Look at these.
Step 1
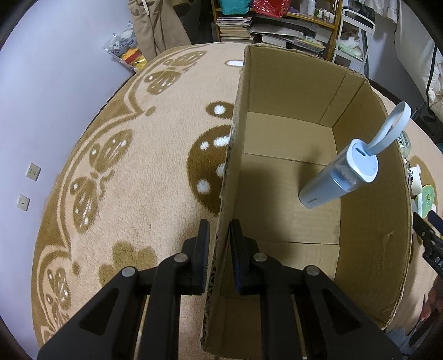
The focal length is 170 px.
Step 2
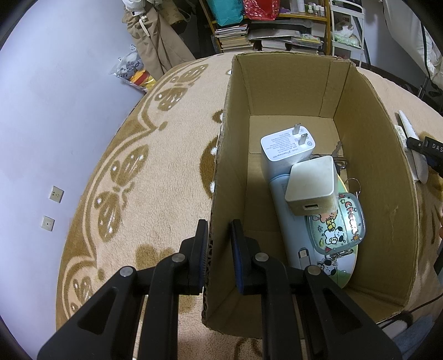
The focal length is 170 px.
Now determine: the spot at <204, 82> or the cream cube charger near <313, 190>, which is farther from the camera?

spot at <204, 82>

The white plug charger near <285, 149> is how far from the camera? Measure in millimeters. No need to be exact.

145

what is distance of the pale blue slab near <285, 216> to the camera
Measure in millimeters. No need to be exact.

146

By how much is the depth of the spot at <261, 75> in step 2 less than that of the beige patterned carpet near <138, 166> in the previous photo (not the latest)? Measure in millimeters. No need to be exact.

53

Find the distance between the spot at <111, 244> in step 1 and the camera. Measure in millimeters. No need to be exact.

187

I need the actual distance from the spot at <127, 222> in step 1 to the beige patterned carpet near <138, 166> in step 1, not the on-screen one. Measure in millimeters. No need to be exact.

80

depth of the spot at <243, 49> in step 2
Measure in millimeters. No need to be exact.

802

